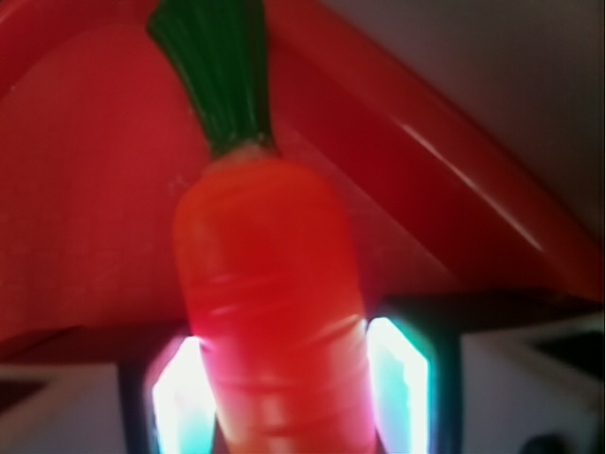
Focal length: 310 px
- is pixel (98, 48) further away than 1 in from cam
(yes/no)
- yes
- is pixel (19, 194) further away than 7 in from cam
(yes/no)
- no
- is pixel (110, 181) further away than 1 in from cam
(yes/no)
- yes
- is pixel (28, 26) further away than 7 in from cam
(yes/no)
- no
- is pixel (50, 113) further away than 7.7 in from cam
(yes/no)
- no
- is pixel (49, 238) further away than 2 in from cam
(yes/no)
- yes
